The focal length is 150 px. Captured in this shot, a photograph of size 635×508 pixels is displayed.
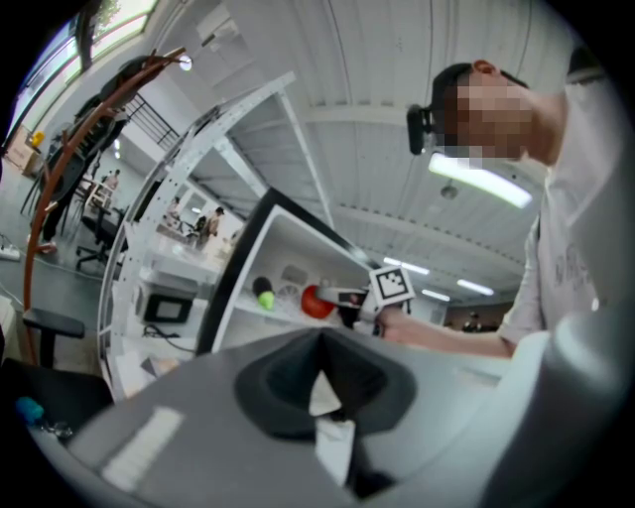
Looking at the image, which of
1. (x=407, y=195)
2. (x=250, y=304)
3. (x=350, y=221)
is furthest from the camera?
(x=350, y=221)

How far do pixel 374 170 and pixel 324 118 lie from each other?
969 millimetres

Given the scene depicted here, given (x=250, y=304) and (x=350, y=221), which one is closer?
(x=250, y=304)

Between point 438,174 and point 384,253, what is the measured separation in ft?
9.869

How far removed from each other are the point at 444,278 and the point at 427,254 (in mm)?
1754

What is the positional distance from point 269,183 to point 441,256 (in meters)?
3.864

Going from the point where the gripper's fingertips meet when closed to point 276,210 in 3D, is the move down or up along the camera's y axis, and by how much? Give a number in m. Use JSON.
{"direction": "up", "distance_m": 0.120}

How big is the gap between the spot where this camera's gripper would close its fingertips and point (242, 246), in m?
0.156

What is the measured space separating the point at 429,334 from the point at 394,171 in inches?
83.24

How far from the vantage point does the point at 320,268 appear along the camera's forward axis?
513 millimetres

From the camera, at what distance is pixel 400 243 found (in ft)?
10.921

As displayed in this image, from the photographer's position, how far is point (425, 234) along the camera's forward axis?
2485 mm

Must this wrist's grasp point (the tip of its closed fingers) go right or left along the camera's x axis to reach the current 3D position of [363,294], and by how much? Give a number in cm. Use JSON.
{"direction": "right", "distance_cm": 7.7}

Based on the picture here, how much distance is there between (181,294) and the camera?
1.822 ft

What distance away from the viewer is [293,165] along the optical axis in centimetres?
94.5

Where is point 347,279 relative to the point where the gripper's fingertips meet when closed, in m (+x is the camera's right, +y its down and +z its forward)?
(0.096, 0.037, 0.414)

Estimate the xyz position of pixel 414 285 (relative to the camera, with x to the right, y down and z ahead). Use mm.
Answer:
(3492, 1148, 4876)

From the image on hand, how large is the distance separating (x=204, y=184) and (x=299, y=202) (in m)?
0.865

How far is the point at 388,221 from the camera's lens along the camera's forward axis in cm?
270.0

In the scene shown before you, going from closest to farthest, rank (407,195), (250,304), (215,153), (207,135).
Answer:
(250,304)
(207,135)
(215,153)
(407,195)

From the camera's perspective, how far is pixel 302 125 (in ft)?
4.481

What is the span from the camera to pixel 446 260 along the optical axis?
9.931 ft

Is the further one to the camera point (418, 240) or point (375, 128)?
point (418, 240)

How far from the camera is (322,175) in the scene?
6.918 ft

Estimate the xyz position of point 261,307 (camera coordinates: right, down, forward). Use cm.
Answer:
(-9.2, 8.6, 22.5)

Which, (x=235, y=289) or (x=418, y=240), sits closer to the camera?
(x=235, y=289)

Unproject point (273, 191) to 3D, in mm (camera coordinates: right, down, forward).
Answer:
(-69, -95, 214)
